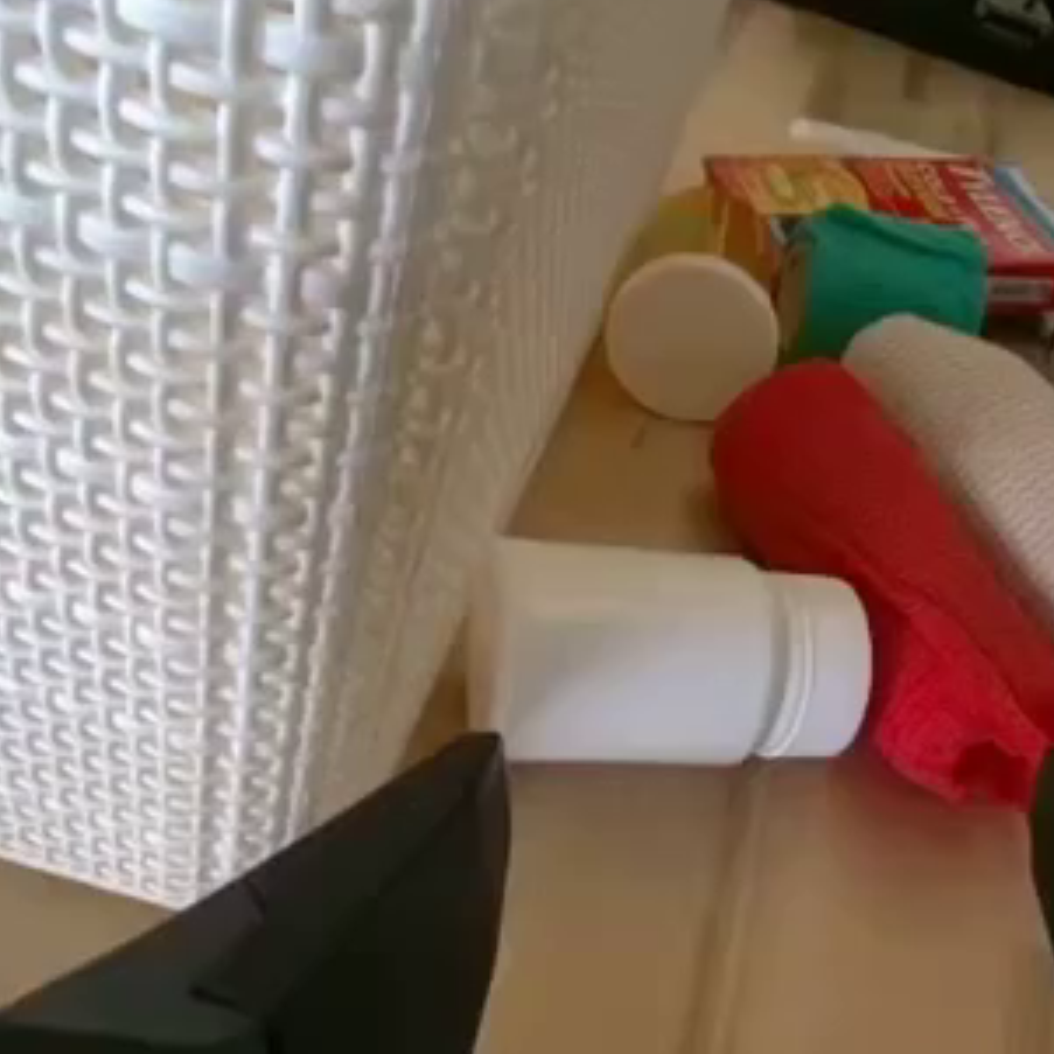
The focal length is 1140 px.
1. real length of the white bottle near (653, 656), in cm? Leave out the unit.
7.4
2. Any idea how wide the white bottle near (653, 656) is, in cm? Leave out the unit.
3.8
